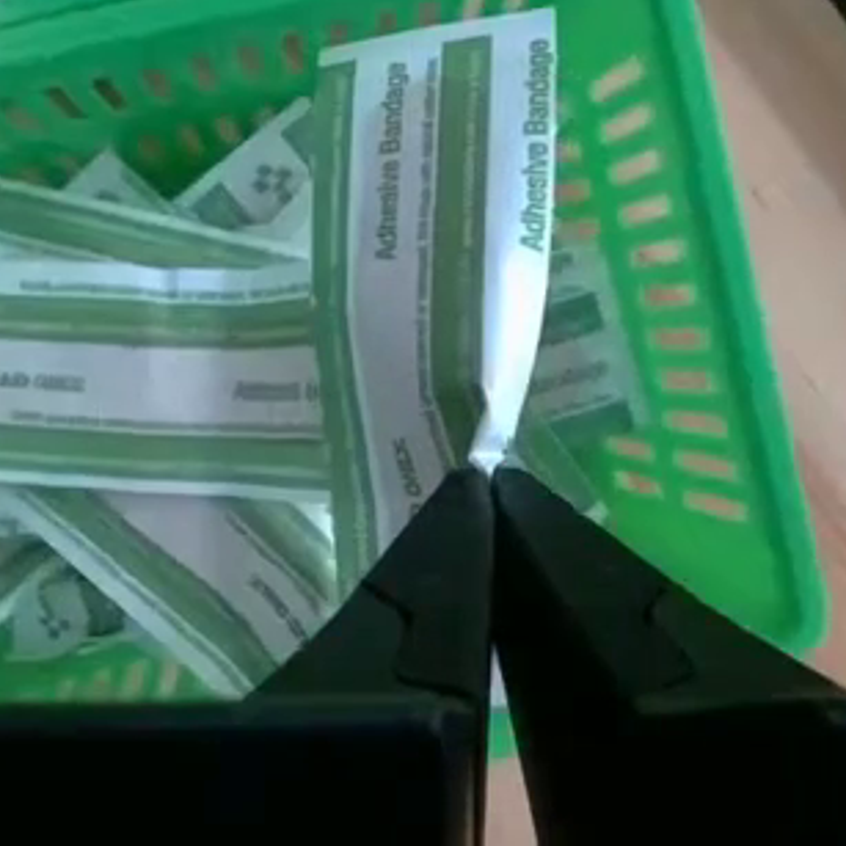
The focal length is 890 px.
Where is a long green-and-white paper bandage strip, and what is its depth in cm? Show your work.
Location: (436, 97)
Opposite edges: (321, 301), (544, 301)
Span in pixels = 544 - 321 = 223 px
Actual span ≈ 3.0 cm
Distance = focal length * actual span / span in pixels = 890 * 3.0 / 223 = 12.0 cm
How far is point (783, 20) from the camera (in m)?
0.184
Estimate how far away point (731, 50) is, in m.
0.184
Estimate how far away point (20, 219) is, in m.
0.137
